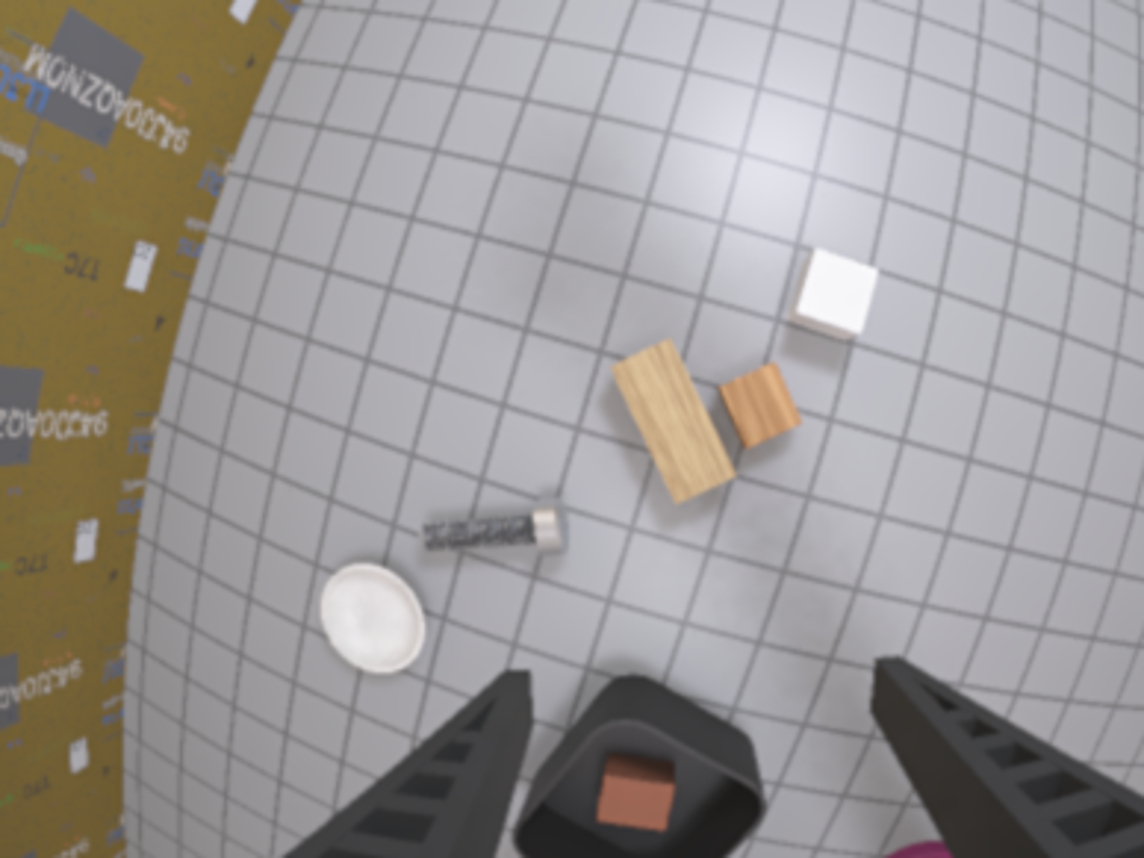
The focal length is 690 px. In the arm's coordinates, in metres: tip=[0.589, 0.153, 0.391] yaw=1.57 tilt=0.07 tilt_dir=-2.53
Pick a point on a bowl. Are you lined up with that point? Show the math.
Bowl: at (372, 617)
Going straight down, the gripper lands at: (684, 489)
Error right in the picture ≈ -0.221 m
Error up in the picture ≈ -0.103 m
Picture right, in the arm's axes = (cos(yaw), sin(yaw)) = (cos(1.57), sin(1.57)) = (0.001, 1.000)
Picture up, in the arm's axes = (-sin(yaw), cos(yaw)) = (-1.000, 0.001)
Move = error right * picture right + error up * picture up = -0.221 * (0.001, 1.000) + (-0.103) * (-1.000, 0.001) = (0.103, -0.221) m
Target = tip + move = (0.589, 0.153) + (0.103, -0.221) = (0.692, -0.068) m
Length of the move = sqrt(0.103^2 + (-0.221)^2) = 0.244 m
Lined up (within 0.02 m)? 0.244 >= 0.02, so no
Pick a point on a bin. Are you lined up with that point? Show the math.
Bin: at (635, 853)
Going straight down, the gripper lands at: (684, 489)
Error right in the picture ≈ -0.034 m
Error up in the picture ≈ -0.292 m
Picture right, in the arm's axes = (cos(yaw), sin(yaw)) = (cos(1.57), sin(1.57)) = (0.001, 1.000)
Picture up, in the arm's axes = (-sin(yaw), cos(yaw)) = (-1.000, 0.001)
Move = error right * picture right + error up * picture up = -0.034 * (0.001, 1.000) + (-0.292) * (-1.000, 0.001) = (0.292, -0.034) m
Target = tip + move = (0.589, 0.153) + (0.292, -0.034) = (0.881, 0.119) m
Length of the move = sqrt(0.292^2 + (-0.034)^2) = 0.294 m
Lined up (within 0.02 m)? 0.294 >= 0.02, so no
